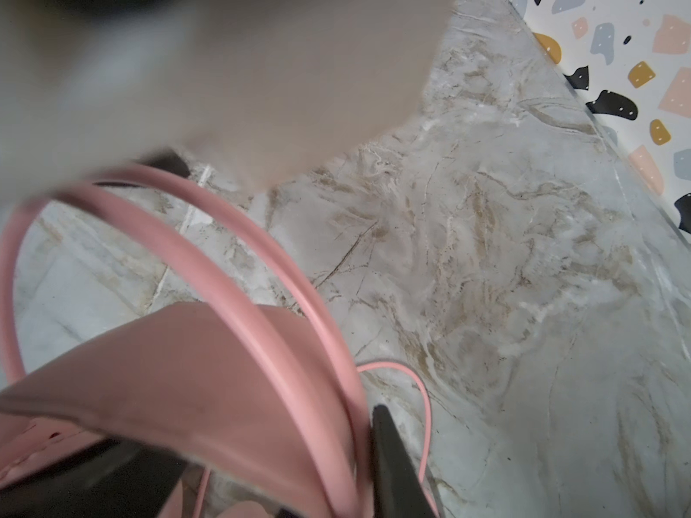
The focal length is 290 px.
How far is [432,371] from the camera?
236 millimetres

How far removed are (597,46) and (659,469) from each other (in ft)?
1.321

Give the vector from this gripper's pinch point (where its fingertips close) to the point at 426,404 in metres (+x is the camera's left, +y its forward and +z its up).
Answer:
(-0.062, 0.134, -0.058)

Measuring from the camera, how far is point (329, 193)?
268mm

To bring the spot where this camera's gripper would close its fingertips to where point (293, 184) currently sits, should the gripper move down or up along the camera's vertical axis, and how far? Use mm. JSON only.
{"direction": "up", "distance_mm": 113}

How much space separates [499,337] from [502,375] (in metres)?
0.029

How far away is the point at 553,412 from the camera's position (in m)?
0.237

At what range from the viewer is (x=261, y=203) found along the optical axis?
0.849 feet

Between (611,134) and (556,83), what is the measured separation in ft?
0.304

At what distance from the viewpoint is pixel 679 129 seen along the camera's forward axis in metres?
0.291

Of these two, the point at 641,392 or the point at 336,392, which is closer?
the point at 336,392

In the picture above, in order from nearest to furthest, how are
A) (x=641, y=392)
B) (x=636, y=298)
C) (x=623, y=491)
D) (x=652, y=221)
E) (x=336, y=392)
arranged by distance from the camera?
(x=336, y=392)
(x=623, y=491)
(x=641, y=392)
(x=636, y=298)
(x=652, y=221)

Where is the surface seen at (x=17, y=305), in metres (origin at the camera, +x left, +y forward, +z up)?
(0.239, 0.220, -0.032)

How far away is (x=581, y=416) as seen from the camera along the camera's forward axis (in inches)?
9.37

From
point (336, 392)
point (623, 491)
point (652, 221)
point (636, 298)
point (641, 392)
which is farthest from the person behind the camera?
point (652, 221)

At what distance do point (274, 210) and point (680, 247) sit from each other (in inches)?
16.31

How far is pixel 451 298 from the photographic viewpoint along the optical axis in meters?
0.253

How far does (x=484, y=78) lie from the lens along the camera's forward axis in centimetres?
32.4

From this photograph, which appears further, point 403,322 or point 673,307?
point 673,307

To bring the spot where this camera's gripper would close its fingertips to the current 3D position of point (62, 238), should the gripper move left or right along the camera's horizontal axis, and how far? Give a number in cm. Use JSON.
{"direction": "left", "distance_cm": 22.3}

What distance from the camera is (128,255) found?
0.237m

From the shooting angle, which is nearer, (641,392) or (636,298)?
(641,392)

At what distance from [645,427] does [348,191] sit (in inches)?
12.57

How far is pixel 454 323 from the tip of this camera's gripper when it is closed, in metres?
0.179

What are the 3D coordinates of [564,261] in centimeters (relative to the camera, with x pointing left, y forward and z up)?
(-21.2, 27.4, -0.2)

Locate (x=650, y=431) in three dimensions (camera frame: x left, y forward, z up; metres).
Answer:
(-0.260, 0.240, -0.137)

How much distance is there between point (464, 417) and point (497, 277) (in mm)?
116
